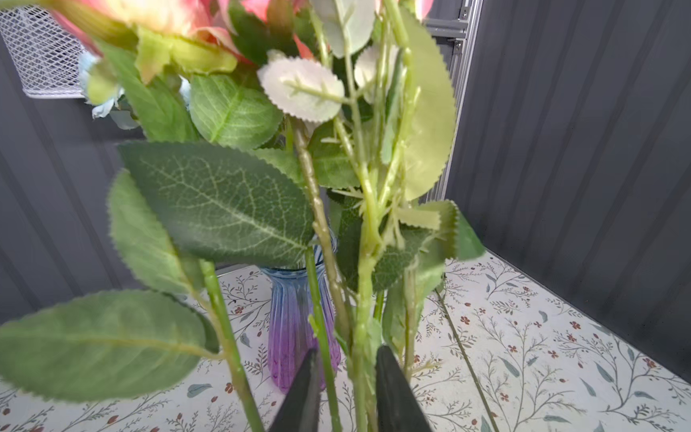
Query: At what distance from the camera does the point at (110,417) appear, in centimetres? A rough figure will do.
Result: Roughly 36 centimetres
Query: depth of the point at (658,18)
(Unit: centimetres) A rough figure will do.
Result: Roughly 39 centimetres
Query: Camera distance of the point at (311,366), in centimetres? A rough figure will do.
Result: Roughly 8 centimetres
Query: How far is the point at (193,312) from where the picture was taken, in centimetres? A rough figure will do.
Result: Roughly 9 centimetres
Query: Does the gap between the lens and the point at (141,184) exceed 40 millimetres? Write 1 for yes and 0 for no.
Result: 1
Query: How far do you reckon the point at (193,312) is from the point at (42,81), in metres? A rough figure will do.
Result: Roughly 0.38 metres
